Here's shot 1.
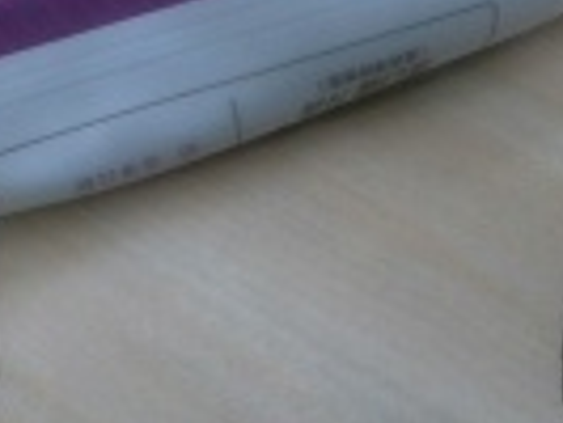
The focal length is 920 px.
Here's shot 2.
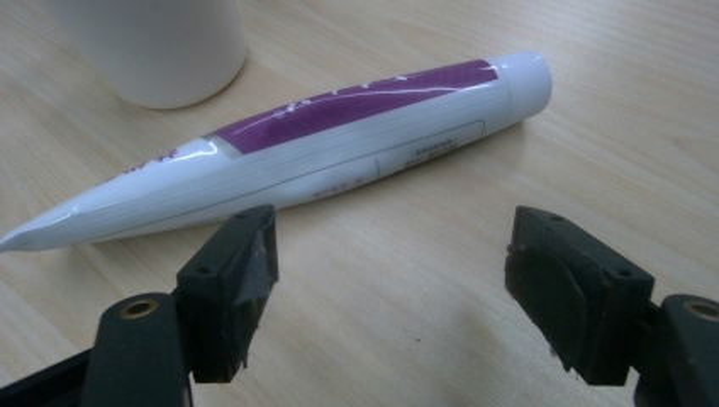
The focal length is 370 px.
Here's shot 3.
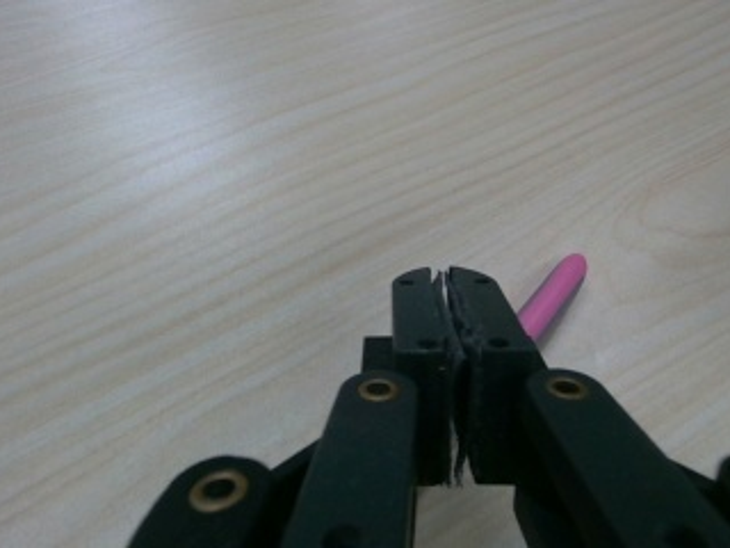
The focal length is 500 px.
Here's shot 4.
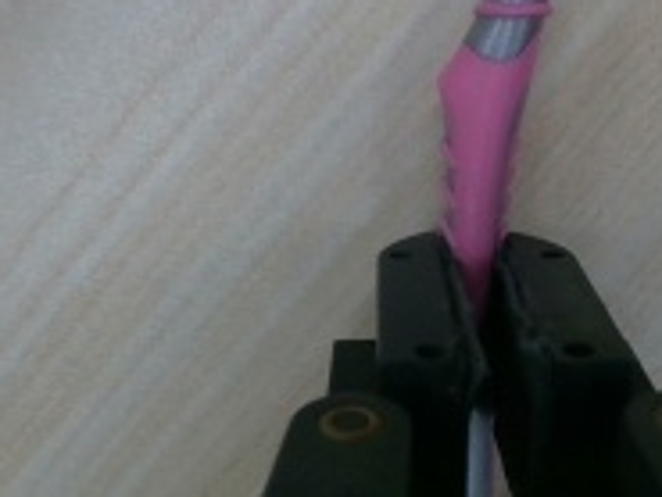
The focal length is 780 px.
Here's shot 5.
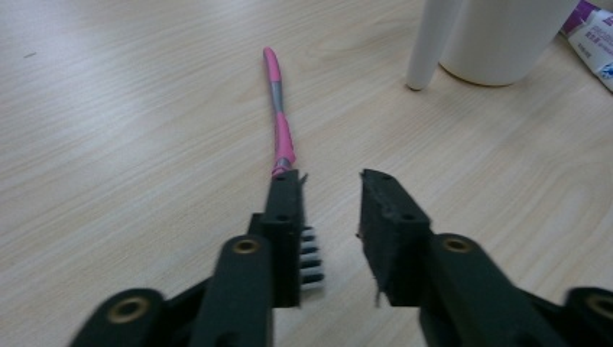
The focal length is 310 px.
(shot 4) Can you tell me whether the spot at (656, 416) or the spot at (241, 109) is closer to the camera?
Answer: It's the spot at (656, 416).
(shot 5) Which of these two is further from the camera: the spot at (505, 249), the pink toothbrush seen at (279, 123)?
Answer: The pink toothbrush seen at (279, 123) sits farther back.
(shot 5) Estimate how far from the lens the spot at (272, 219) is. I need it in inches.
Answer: Approximately 3.0 inches.
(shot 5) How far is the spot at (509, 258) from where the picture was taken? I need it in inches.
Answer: I'd say 5.7 inches.
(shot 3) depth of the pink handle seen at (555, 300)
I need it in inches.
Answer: About 5.2 inches.
